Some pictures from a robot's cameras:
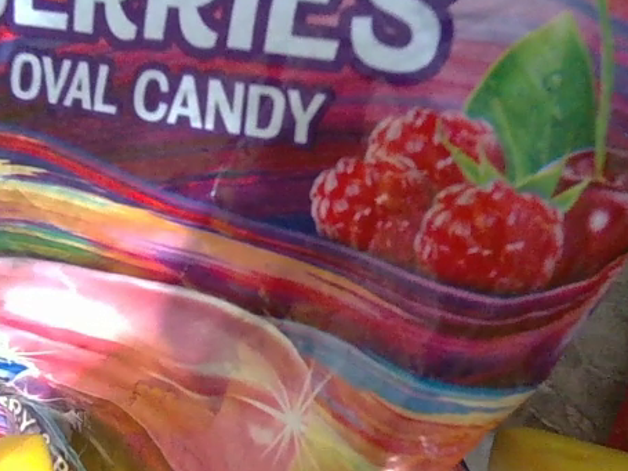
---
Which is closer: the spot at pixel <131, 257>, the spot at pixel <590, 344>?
the spot at pixel <131, 257>
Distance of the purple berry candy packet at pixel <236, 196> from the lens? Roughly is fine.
5 centimetres
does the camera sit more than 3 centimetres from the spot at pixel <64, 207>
yes
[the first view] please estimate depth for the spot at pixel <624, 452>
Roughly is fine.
8 centimetres
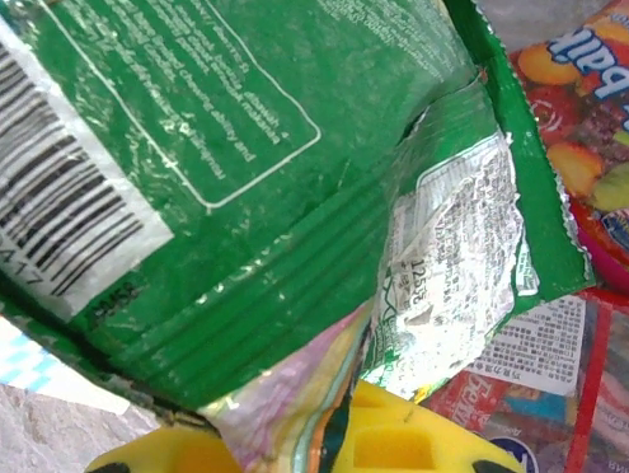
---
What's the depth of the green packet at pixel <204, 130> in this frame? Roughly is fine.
6 centimetres
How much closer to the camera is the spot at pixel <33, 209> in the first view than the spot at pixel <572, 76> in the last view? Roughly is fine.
29 centimetres
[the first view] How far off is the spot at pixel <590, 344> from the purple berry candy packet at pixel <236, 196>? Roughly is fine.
7 centimetres
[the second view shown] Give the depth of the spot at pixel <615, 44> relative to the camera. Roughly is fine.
35 centimetres
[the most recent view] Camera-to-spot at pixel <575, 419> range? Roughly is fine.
27 centimetres
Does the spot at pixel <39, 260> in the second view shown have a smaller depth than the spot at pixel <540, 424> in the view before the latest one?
yes
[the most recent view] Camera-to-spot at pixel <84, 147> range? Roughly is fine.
5 centimetres
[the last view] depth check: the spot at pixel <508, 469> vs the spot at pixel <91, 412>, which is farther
the spot at pixel <91, 412>
